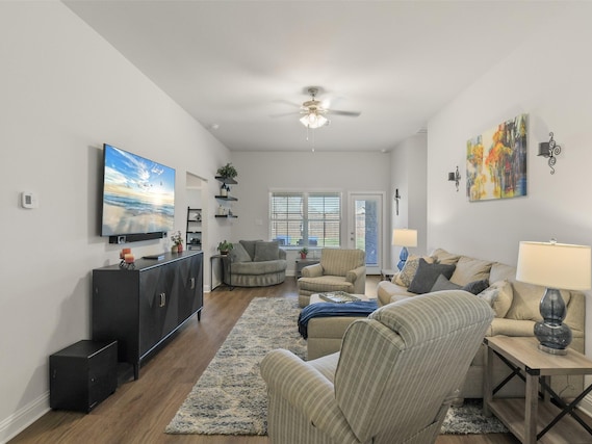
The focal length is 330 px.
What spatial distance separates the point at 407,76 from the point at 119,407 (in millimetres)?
3946

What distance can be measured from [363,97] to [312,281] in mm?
2568

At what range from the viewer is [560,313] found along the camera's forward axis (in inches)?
78.4

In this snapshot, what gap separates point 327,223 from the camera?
7775 mm

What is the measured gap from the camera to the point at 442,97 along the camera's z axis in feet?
13.5

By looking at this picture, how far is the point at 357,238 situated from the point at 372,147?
2.11m

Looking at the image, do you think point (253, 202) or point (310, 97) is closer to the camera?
point (310, 97)

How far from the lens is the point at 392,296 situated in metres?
3.58

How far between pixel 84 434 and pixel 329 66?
3.51 m

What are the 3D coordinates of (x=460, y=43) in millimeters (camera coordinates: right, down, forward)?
(1426, -1550, 2842)

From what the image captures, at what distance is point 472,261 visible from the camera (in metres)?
3.48

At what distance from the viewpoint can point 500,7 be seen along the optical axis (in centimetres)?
236

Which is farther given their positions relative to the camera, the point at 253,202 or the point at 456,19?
the point at 253,202

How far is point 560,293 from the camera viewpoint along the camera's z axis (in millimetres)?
2036

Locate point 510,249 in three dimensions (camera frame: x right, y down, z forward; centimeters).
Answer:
(203, 26, 308)

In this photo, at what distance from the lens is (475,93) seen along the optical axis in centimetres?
366

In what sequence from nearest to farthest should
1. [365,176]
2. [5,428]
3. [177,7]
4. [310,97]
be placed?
1. [5,428]
2. [177,7]
3. [310,97]
4. [365,176]

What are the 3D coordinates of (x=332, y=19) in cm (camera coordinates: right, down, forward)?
(28, -156, 256)

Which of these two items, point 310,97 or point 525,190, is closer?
point 525,190

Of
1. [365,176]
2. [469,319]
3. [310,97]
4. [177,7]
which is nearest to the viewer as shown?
[469,319]

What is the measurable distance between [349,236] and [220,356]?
5017 mm

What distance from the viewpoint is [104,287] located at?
2.81 m

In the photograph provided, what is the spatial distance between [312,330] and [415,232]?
2.92m
